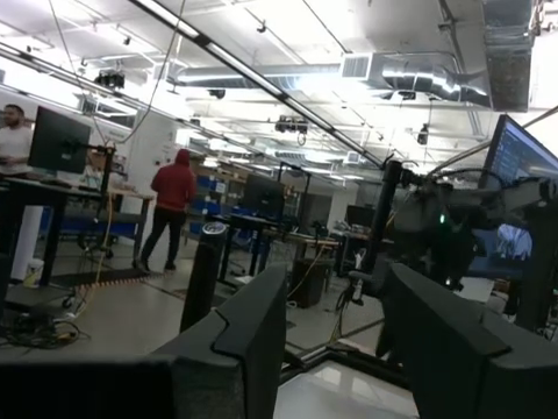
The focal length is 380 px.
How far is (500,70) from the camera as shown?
299.0 cm

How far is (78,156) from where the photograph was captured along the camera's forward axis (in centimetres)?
309.7

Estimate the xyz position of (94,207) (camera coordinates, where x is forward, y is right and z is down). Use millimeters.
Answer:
(3467, -1637, -15)

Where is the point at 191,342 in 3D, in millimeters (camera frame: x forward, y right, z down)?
(62, -14, 22)

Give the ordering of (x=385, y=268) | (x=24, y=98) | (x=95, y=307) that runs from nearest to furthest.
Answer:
(x=385, y=268), (x=95, y=307), (x=24, y=98)

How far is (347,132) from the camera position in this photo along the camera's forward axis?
569.9cm

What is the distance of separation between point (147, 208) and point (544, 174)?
495.1cm

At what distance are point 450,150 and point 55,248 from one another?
16.281 feet

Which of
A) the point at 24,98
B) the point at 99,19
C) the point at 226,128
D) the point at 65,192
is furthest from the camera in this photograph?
the point at 226,128

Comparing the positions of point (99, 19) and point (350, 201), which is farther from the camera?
point (350, 201)

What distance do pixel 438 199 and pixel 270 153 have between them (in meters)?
5.673

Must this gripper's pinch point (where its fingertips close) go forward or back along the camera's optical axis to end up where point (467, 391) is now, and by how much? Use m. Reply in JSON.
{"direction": "back", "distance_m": 0.047}

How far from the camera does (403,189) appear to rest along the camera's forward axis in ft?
4.168

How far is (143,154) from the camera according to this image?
225.33 inches

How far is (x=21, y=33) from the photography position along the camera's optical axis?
4.983 m

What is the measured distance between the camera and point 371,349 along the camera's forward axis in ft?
2.862

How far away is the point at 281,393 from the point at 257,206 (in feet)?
14.513

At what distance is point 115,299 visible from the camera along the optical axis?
12.077 feet

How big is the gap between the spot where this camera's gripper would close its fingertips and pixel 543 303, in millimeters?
684

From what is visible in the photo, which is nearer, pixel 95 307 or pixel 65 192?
pixel 65 192

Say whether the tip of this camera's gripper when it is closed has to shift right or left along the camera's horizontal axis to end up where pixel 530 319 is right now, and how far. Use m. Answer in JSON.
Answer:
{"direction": "right", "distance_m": 0.421}

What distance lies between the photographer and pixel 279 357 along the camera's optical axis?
3.48 inches

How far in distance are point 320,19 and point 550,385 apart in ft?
13.386

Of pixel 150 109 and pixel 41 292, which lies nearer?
pixel 41 292

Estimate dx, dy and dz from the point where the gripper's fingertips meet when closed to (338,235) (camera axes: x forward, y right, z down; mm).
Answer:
(5130, 827, 346)

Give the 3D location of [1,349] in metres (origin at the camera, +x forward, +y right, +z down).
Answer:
(2.392, -1.689, 0.857)

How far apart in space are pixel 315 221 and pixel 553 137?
10.150ft
